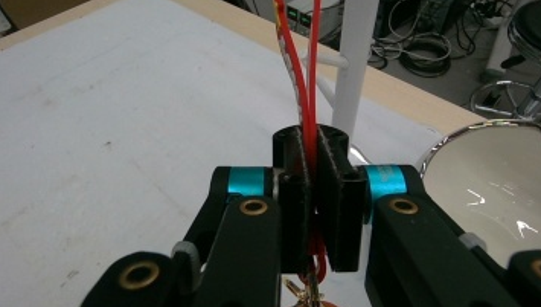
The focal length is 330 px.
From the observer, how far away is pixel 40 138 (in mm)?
379

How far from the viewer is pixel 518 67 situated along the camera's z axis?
1.301 metres

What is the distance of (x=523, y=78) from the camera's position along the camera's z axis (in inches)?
49.75

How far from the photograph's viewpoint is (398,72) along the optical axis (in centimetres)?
139.0

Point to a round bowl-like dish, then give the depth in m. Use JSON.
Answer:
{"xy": [508, 180], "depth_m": 0.245}

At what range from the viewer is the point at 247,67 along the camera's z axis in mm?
440

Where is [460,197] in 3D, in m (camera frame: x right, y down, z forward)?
(0.151, 0.035, 0.261)

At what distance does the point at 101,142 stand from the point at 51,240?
11.4 cm

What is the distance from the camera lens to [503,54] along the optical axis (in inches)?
52.35

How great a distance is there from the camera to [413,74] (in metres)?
1.385

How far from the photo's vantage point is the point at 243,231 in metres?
0.064

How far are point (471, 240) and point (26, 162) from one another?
1.383ft

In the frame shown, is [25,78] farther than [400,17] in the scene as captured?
No

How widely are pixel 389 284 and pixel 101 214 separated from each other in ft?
1.006

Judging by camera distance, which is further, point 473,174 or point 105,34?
point 105,34

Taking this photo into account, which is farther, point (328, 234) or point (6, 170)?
point (6, 170)

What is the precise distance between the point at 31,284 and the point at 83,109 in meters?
0.211

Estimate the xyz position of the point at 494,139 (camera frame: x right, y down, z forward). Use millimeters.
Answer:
(157, -10, 230)
